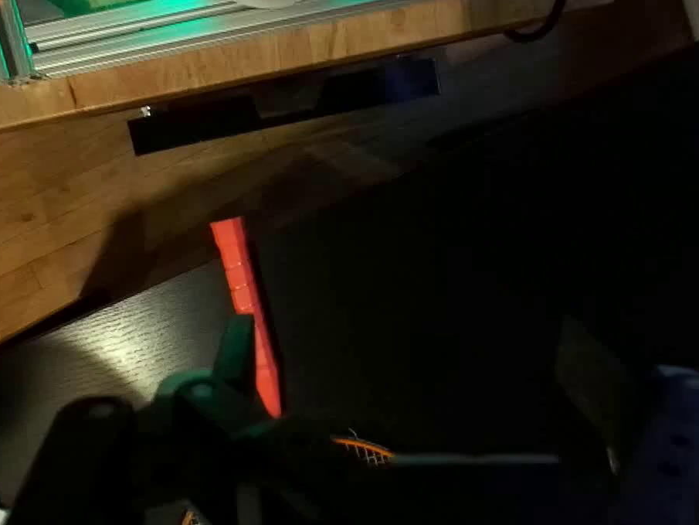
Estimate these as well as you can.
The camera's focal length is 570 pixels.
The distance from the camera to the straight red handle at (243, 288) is 19.6 inches.
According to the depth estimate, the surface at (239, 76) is 20.2 inches from the camera.
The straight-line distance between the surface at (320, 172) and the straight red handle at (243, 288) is 34.3 inches.
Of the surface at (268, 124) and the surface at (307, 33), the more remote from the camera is the surface at (268, 124).
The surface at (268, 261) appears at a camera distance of 21.0 inches.
